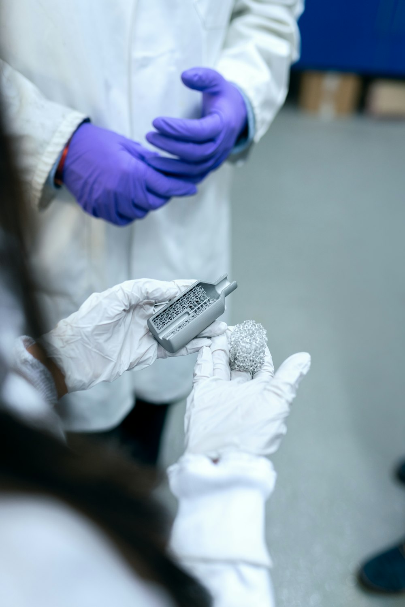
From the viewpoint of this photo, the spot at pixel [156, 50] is 37 in away.
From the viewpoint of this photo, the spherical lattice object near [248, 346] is 25 in away.
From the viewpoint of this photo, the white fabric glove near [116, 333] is 27 in away.
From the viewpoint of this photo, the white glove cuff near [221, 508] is 23 in away.
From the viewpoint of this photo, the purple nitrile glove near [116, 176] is 35 in away.
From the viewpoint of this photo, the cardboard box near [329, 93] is 135 in away.
